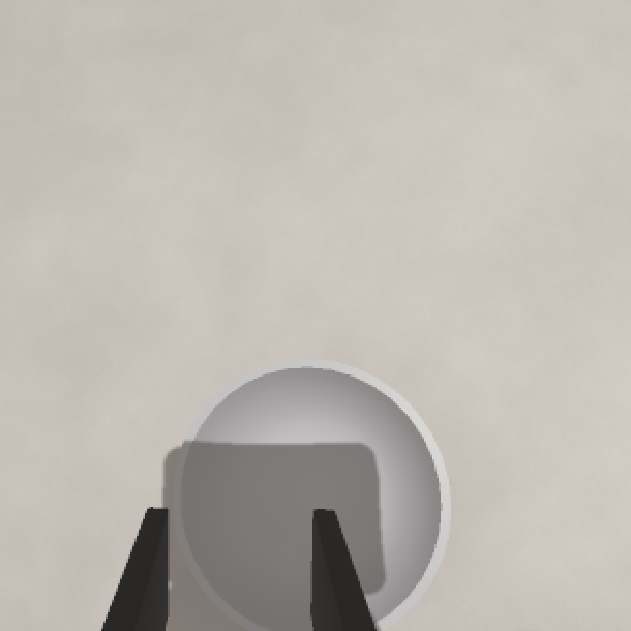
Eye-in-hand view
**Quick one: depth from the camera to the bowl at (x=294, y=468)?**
roughly 24.2 centimetres

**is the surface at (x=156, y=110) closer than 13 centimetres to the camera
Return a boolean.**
false

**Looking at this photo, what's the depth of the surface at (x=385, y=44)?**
roughly 27.4 centimetres

